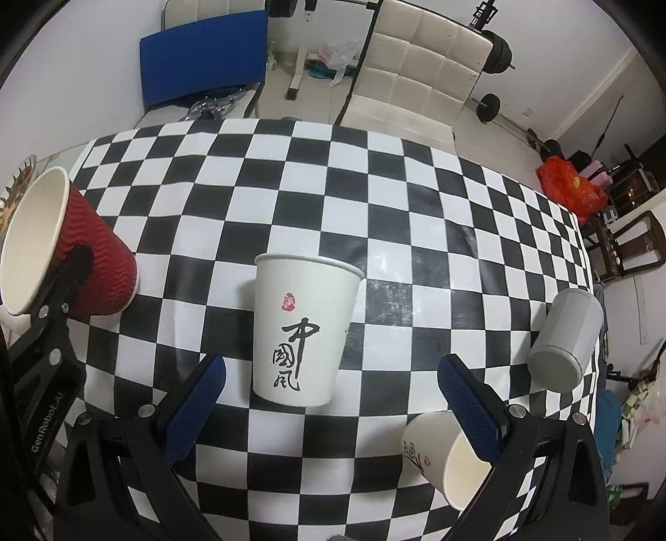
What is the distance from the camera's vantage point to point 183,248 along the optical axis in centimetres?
19.3

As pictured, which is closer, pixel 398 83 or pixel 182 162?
pixel 182 162

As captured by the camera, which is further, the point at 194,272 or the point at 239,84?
the point at 239,84

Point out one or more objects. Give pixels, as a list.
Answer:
- ribbed red cup [105,262]

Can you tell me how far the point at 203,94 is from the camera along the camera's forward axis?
634 mm

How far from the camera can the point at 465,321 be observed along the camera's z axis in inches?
8.55

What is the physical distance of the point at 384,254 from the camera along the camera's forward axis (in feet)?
0.725

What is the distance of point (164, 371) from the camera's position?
164 mm

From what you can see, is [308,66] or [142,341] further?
[308,66]

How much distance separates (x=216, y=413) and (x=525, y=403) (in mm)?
311

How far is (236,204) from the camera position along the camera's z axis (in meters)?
0.211

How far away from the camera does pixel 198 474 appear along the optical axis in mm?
144

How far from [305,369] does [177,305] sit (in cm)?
12.4

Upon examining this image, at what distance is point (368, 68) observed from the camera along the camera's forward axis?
24.39 inches

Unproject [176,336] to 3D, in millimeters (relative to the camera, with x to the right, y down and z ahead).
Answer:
(-122, 42, 173)

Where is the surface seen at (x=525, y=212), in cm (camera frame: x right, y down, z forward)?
(28.1, -10.2, 28.3)

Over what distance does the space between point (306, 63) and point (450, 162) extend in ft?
5.817

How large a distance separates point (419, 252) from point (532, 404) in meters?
0.230
